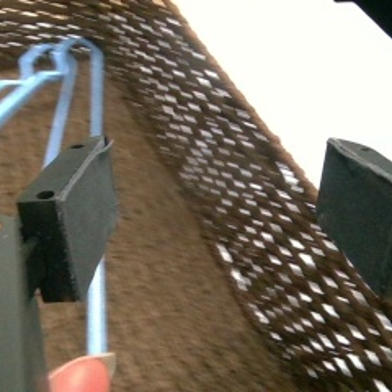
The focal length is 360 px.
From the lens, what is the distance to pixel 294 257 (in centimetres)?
20.7

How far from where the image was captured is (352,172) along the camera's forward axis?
0.10m

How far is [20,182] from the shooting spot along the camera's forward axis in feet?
0.85

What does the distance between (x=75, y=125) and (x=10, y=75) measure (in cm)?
7.3

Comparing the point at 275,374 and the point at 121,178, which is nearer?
the point at 275,374

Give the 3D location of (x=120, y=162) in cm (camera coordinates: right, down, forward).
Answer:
(-6.3, -2.8, 29.7)

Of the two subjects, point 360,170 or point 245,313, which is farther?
point 245,313

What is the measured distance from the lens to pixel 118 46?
314 millimetres

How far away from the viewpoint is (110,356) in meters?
0.21

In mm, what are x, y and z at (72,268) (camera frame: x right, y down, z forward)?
(-29, 17, 83)

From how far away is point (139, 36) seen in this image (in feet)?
0.91

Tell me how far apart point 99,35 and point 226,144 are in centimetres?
19.8

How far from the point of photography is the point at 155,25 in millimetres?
254

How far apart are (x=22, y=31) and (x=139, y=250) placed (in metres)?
0.22

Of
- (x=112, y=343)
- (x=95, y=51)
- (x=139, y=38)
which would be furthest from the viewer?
(x=95, y=51)

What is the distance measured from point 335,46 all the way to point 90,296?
1.683 ft

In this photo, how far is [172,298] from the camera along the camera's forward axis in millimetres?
248
